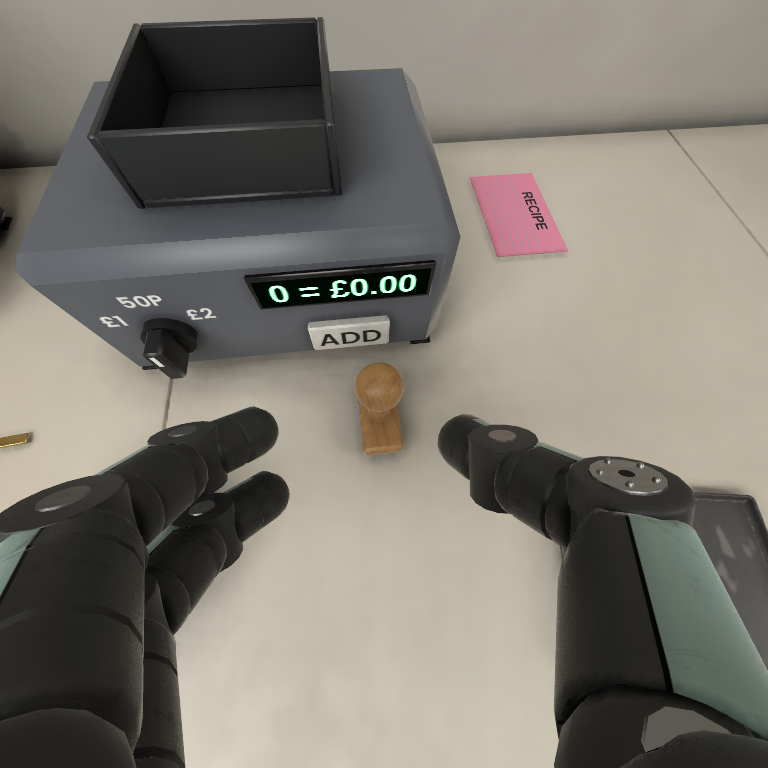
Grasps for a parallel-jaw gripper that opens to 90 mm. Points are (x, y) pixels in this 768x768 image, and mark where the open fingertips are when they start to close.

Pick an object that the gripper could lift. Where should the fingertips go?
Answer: [[341, 398], [416, 398]]

